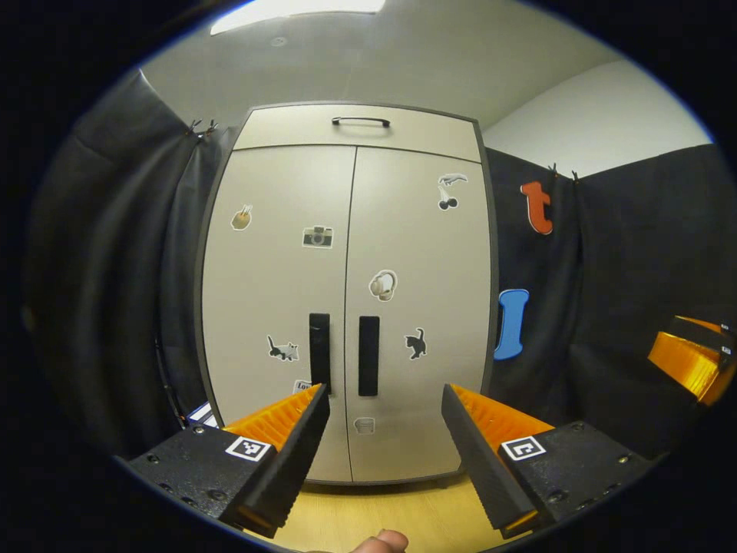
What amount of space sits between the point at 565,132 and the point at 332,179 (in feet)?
6.706

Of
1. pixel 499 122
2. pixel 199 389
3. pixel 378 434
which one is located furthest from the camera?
pixel 499 122

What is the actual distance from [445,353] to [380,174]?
14.65 inches

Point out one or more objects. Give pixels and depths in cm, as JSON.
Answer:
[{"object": "cabinet", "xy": [358, 126], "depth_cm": 40.4}]

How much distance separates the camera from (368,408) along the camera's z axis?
369 millimetres

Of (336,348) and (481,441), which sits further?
(336,348)

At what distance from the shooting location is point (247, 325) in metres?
0.359

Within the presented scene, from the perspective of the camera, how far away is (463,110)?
1.592 meters

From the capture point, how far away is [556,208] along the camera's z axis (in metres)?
0.862

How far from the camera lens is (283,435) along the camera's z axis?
0.274 feet

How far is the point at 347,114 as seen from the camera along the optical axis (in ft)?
1.329

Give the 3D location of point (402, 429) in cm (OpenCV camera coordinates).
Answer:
(5.8, 32.5, 37.2)

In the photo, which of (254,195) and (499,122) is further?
(499,122)

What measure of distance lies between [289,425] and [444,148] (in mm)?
529

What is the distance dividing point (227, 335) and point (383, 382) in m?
0.278

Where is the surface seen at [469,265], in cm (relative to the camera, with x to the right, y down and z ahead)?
(17.6, -2.3, 40.2)

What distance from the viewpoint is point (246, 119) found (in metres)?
0.385

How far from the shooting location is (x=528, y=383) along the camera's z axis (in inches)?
31.81
